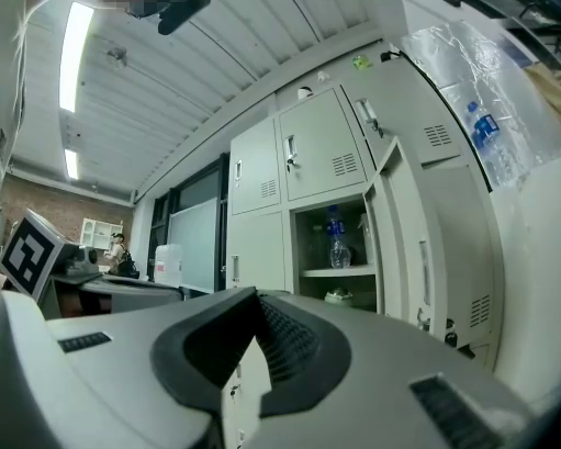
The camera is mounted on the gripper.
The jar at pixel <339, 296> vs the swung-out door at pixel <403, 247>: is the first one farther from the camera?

Yes

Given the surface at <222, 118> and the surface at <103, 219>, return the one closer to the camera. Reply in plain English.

The closer one is the surface at <222, 118>.

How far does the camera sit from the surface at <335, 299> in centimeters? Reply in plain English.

Depth: 47cm.

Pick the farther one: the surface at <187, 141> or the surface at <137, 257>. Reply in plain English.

It's the surface at <137, 257>.

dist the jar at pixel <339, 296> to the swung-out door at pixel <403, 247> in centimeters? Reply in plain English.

That's roughly 26cm.

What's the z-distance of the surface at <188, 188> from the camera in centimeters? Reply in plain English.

Maybe 251cm.

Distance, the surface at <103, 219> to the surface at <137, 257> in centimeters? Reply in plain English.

Straight line: 146cm.

